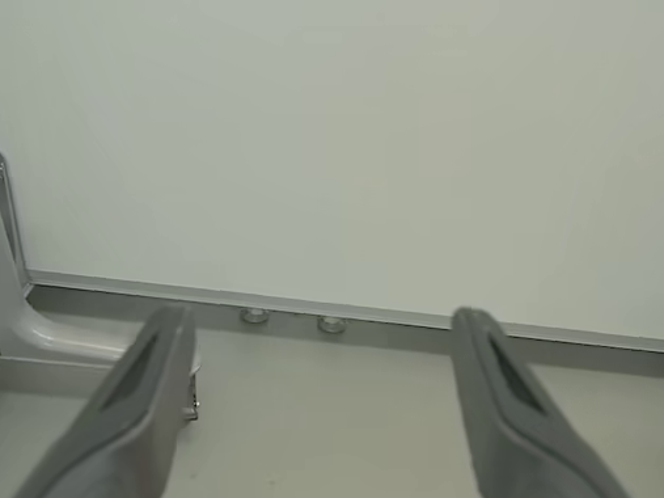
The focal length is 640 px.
* **measured depth of the point at (258, 368) (cm):** 68.4
* **distance camera to the point at (104, 324) (cm):** 67.9
* **nearer of the point at (140, 307) and the point at (3, 480):** point at (3, 480)
* **the point at (3, 480) to the point at (104, 324) straight line (cm):** 19.7
* **camera depth of the point at (354, 469) (cm):** 61.9
* **range to the point at (290, 431) (cm):** 63.2
